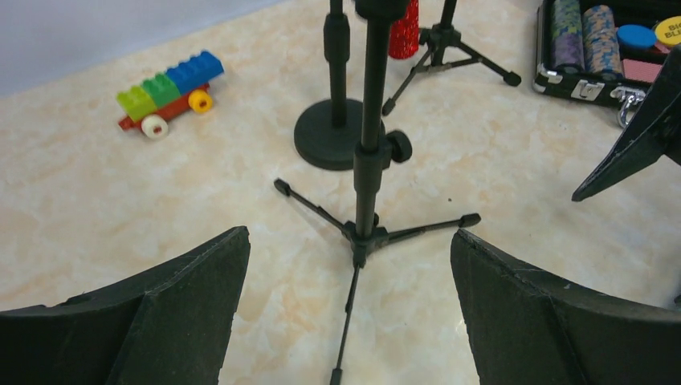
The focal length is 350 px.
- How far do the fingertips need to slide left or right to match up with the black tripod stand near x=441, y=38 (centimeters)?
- 11.8cm to the right
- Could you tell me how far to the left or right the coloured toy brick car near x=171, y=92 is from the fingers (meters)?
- 0.214m to the left
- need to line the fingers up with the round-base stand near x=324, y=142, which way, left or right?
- left
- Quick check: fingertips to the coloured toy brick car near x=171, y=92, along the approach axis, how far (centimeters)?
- 28.2cm
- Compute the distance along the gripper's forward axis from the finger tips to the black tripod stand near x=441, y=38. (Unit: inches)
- 13.6in
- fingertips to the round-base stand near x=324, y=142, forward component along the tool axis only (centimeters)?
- 22.1cm
